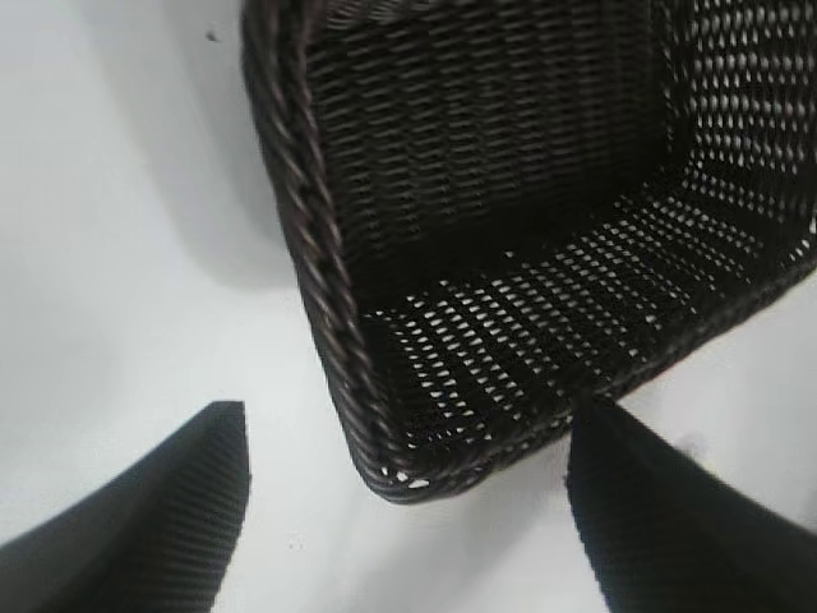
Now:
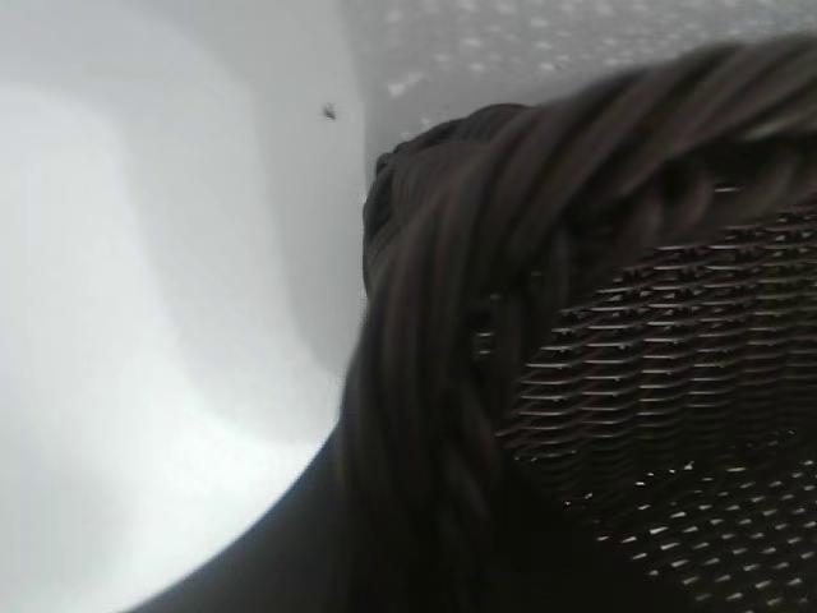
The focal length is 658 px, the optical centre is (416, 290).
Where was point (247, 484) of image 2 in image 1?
[204, 329]
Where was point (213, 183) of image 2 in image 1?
[149, 93]
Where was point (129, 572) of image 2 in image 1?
[125, 410]
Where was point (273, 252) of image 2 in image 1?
[198, 143]
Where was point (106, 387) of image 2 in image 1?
[92, 254]
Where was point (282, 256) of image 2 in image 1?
[204, 145]
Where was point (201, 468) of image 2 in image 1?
[168, 317]
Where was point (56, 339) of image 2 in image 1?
[52, 217]
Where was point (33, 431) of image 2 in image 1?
[42, 292]
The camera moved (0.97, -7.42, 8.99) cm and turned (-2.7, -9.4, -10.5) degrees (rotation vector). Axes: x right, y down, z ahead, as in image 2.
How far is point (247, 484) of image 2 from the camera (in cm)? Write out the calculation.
Same point in image 1: (204, 329)
Lens distortion: small
Corrected for the turn = (204, 329) rotated by (2.7, 9.4, 10.5) degrees = (317, 269)
Shift in y = 269 − 484 = -215 px
Pixels from centre = 269 − 290 = -21 px
Depth = (focal length × move down − pixels from centre × move ahead) ÷ shift = (658 × (-7.42) − (-21) × 8.99) ÷ (-215) = (-4882.36 − (-188.79)) ÷ (-215) = -4693.57 ÷ (-215) = 21.8 cm
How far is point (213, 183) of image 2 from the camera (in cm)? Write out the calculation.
Same point in image 1: (149, 93)
Lens distortion: small
Corrected for the turn = (149, 93) rotated by (2.7, 9.4, 10.5) degrees = (305, 34)
Shift in y = 34 − 183 = -149 px
Pixels from centre = 34 − 290 = -256 px
Depth = (focal length × move down − pixels from centre × move ahead) ÷ shift = (658 × (-7.42) − (-256) × 8.99) ÷ (-149) = (-4882.36 − (-2301.44)) ÷ (-149) = -2580.92 ÷ (-149) = 17.3 cm
